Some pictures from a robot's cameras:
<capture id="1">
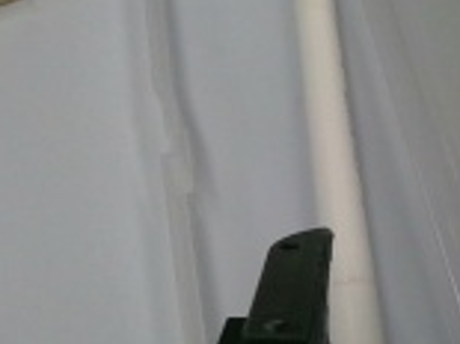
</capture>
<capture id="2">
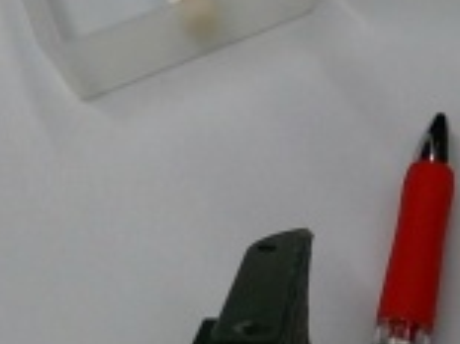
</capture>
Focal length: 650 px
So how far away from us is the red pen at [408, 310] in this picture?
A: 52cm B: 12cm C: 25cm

B

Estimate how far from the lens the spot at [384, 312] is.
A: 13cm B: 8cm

A

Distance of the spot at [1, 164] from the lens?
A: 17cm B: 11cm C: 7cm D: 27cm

A

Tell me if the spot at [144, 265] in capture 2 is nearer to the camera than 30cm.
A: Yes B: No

A

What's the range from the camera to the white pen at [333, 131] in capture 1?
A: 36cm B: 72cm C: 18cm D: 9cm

C

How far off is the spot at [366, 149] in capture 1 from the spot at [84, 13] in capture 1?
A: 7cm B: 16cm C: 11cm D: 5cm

C

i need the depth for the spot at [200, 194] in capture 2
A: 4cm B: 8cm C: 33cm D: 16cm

D

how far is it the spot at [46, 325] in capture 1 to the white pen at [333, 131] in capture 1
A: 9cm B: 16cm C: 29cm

A

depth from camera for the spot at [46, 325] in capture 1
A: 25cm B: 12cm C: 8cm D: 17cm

D

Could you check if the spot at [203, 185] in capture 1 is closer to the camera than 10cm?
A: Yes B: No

B

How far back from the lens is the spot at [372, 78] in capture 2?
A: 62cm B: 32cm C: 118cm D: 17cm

D

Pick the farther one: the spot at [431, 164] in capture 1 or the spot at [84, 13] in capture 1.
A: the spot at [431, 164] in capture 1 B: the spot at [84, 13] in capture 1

B

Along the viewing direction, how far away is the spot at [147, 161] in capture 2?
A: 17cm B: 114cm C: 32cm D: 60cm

A

